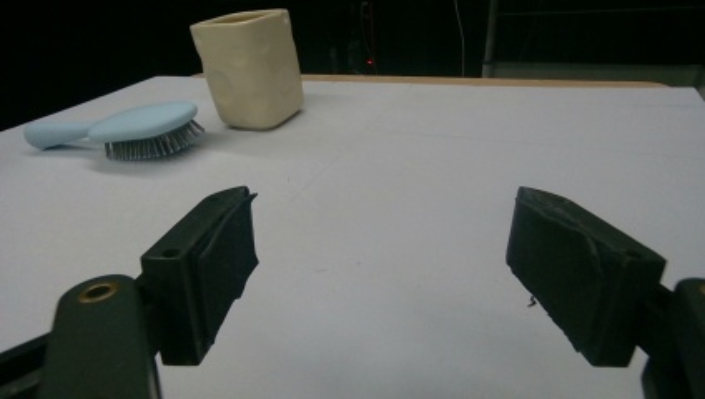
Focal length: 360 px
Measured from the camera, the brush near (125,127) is 33.5 cm away.
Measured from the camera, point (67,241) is 25.5 cm away.
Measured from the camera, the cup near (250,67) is 34.5 cm away.
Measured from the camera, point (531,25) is 147.7 cm away.
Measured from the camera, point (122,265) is 22.6 cm away.
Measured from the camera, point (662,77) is 134.7 cm away.
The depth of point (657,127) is 29.7 cm.
